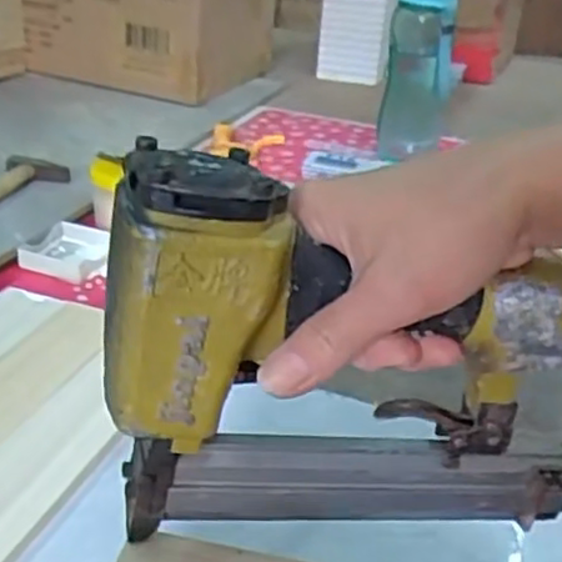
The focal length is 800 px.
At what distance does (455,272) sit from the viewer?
287 mm

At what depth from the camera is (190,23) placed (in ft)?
3.819

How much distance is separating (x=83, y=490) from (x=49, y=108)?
2.540 ft

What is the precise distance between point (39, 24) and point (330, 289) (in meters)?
1.074

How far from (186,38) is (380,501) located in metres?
0.959

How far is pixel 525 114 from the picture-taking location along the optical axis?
144.7cm

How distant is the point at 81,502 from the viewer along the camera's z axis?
443 millimetres

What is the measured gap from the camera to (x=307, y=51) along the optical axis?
1577mm

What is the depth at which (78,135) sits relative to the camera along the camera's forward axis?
1006 mm

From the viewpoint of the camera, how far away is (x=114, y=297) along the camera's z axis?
0.282 m

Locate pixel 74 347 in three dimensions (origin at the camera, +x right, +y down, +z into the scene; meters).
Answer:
(-0.149, 0.048, 0.565)

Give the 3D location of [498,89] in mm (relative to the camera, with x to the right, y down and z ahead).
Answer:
(377, -333, 1414)

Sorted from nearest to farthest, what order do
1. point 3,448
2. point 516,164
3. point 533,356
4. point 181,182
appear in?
1. point 181,182
2. point 516,164
3. point 533,356
4. point 3,448

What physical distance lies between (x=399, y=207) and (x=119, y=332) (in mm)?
112

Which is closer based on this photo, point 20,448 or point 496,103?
point 20,448

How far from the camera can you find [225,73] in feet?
4.148

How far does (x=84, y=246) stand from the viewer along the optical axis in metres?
0.783

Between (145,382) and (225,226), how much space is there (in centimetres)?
6.5

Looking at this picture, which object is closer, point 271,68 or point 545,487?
point 545,487

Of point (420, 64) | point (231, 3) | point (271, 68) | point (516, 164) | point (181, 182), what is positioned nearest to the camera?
point (181, 182)

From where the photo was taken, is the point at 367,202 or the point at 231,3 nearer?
the point at 367,202

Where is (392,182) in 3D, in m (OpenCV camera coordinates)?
(0.043, -0.038, 0.310)

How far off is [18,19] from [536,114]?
90.4 cm
